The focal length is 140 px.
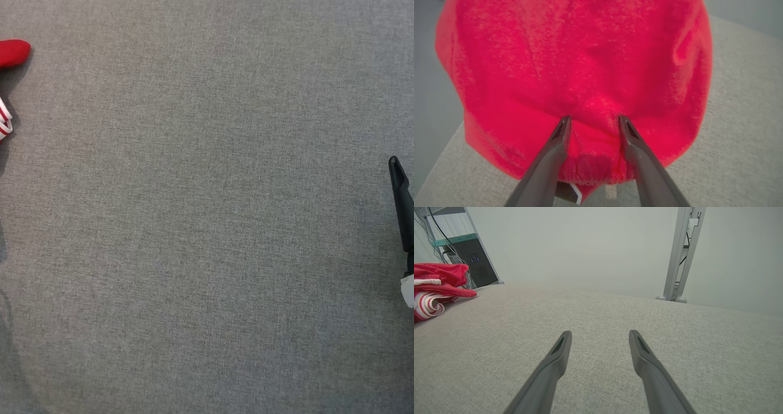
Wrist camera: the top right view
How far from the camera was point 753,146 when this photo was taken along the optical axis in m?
0.12

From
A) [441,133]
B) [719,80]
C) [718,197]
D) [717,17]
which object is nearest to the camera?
[718,197]

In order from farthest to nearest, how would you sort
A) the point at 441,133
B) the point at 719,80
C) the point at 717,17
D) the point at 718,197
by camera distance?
1. the point at 717,17
2. the point at 719,80
3. the point at 441,133
4. the point at 718,197

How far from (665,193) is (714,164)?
9.3 centimetres

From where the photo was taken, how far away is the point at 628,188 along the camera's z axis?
10.2 centimetres

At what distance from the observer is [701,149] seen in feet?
0.39

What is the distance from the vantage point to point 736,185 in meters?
0.11

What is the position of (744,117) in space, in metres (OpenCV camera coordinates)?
(0.144, 0.007, 0.133)

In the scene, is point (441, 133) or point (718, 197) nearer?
point (718, 197)

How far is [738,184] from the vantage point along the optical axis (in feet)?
0.36

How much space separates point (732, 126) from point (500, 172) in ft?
0.68

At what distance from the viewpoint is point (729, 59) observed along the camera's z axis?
164mm

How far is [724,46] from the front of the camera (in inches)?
6.84

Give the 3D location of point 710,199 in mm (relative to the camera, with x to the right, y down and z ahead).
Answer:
(87, 69, 106)

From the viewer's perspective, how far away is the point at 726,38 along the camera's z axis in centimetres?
18.2

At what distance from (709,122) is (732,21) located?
20.2 centimetres

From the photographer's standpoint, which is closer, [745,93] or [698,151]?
[698,151]

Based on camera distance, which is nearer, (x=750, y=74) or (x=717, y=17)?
(x=750, y=74)

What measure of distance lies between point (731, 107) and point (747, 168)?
58 mm

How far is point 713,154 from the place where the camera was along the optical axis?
118mm

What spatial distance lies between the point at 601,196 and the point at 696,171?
79 millimetres

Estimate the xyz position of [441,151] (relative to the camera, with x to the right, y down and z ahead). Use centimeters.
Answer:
(-14.1, 3.7, 12.0)

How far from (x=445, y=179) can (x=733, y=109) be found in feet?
0.89
